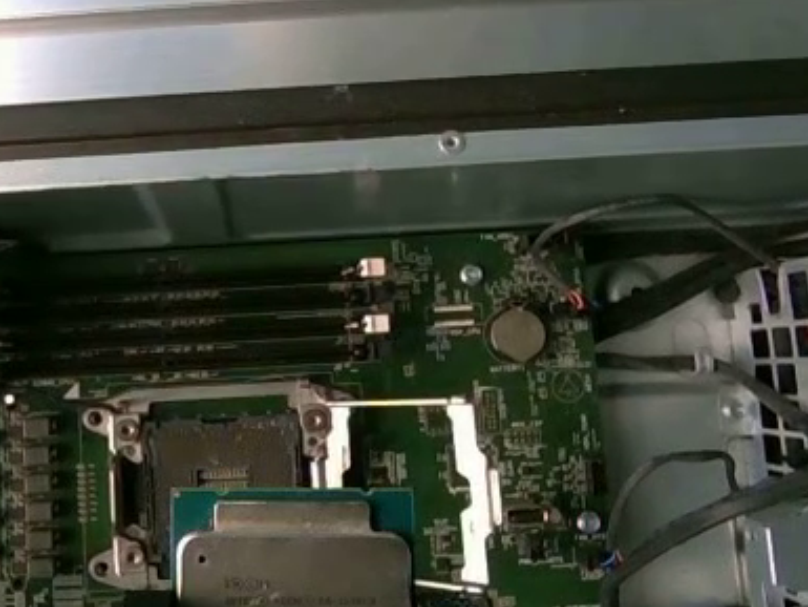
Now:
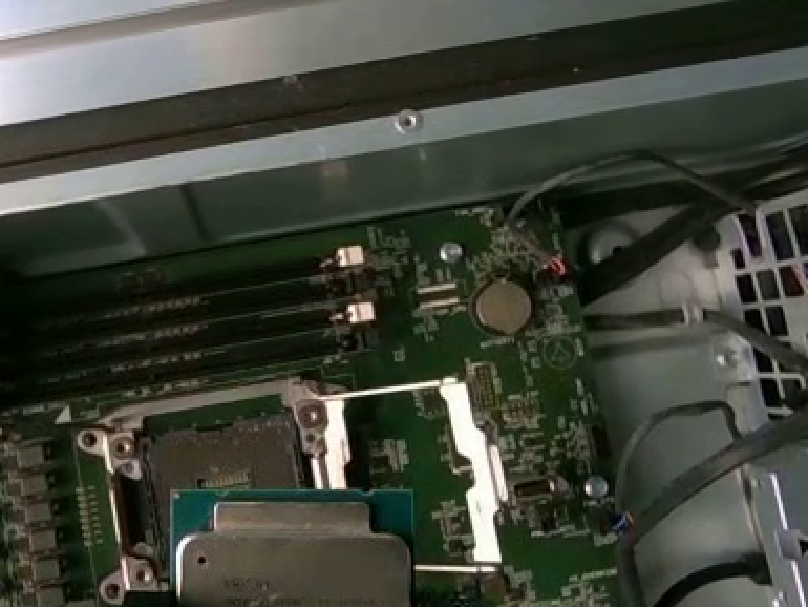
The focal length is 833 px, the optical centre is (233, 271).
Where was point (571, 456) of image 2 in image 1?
[568, 489]
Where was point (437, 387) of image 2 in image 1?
[443, 406]
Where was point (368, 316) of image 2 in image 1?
[383, 328]
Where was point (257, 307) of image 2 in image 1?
[274, 307]
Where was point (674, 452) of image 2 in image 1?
[670, 497]
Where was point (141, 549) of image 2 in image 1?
[134, 531]
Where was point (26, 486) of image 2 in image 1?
[28, 456]
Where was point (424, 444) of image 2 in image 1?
[424, 460]
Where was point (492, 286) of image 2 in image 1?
[508, 313]
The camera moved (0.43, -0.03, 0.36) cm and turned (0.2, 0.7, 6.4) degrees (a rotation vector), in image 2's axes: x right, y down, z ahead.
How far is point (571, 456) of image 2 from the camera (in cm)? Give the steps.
Match in image 1: (568, 489)
Lens distortion: small
With the camera's turn undone = (568, 489) rotated by (-0.2, -0.7, -6.4) degrees = (579, 453)
Shift in x = 579 − 571 = 8 px, too small to triangulate
Depth by eye ≈ 30.6 cm
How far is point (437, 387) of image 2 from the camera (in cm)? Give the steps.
Match in image 1: (443, 406)
Lens distortion: small
With the camera's turn undone = (443, 406) rotated by (-0.2, -0.7, -6.4) degrees = (446, 385)
Shift in x = 446 − 437 = 9 px, too small to triangulate
Depth by eye ≈ 31.0 cm
